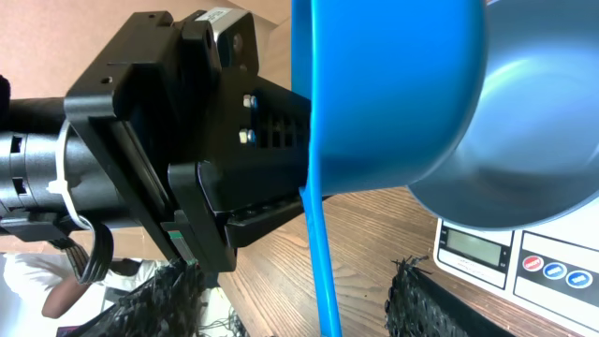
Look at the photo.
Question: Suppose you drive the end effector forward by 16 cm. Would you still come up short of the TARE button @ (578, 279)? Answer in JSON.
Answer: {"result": false}

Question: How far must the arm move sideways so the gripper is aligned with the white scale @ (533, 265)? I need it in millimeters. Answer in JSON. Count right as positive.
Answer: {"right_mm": 188}

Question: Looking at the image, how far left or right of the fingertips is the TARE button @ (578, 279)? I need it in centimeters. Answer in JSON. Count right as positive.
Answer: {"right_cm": 20}

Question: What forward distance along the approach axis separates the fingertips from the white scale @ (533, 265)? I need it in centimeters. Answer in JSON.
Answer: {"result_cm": 11}

